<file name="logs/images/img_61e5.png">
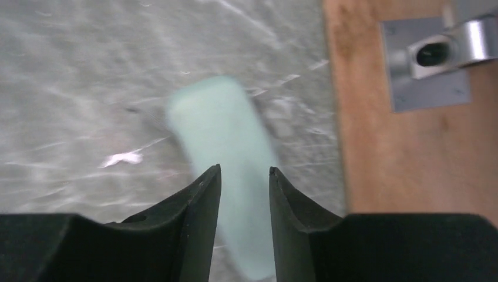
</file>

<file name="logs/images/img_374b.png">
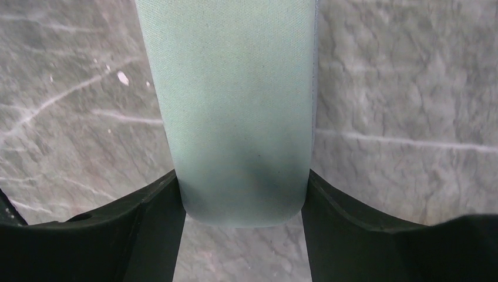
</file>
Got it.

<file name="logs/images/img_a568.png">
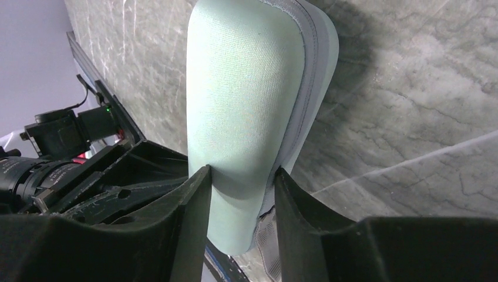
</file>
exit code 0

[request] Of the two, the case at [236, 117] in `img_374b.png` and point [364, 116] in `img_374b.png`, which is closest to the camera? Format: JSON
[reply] {"value": "case at [236, 117] in `img_374b.png`"}
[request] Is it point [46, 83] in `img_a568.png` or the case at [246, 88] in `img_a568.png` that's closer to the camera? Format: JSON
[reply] {"value": "case at [246, 88] in `img_a568.png`"}
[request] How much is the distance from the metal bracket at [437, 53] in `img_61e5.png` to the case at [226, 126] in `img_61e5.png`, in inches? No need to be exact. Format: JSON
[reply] {"value_in": 8}
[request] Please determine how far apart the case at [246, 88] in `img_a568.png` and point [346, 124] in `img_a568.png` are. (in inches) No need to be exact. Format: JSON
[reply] {"value_in": 2}
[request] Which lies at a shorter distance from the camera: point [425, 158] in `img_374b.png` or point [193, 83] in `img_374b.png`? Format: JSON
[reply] {"value": "point [193, 83] in `img_374b.png`"}
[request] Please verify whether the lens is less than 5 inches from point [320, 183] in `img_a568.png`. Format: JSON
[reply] {"value": false}
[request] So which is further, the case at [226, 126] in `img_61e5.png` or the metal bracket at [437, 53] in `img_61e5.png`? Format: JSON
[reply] {"value": "metal bracket"}
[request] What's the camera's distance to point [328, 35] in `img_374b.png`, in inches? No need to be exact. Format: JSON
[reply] {"value_in": 5}
